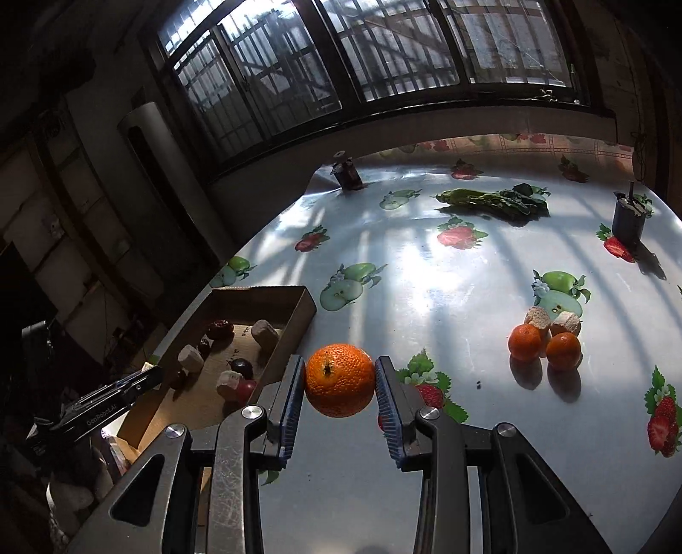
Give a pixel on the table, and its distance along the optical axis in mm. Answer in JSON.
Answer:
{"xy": [469, 273], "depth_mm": 279}

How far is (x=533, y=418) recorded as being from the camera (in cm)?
14.4

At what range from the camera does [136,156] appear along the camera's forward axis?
50.75 inches

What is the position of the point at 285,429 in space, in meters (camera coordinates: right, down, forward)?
(-0.016, 0.042, 0.072)

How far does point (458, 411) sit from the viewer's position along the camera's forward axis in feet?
0.586

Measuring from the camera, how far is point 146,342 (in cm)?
137.7

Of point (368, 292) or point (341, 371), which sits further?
point (368, 292)

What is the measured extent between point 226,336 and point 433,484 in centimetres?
35.0

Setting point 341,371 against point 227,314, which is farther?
point 227,314

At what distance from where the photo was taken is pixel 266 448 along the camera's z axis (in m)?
0.066

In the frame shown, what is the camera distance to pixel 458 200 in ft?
1.245

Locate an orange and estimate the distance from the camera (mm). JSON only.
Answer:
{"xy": [340, 380], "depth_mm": 102}

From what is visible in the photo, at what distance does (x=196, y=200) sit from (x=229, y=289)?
171.4 cm

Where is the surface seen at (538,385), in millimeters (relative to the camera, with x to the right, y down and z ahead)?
(166, 76, 159)

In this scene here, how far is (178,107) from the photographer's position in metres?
1.377

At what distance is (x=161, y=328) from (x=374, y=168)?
165.5 centimetres

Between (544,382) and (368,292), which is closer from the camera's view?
(544,382)

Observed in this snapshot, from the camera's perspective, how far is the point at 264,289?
13.58 inches

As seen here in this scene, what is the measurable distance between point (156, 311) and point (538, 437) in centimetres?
202.3
